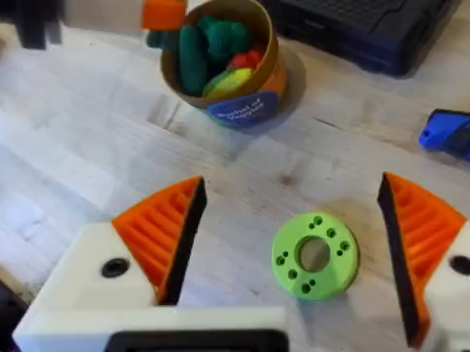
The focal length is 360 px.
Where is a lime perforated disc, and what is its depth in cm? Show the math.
Pixel: (314, 255)
Edge pixels: (314, 212), (314, 299)
Apparent span = 299 − 212 = 87 px
Real span ≈ 8.7 cm
Depth = focal length × real span / apparent span = 360 × 8.7 / 87 = 36.0 cm
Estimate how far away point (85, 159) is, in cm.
52.9
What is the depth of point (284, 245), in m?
0.38
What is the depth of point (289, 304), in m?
0.37
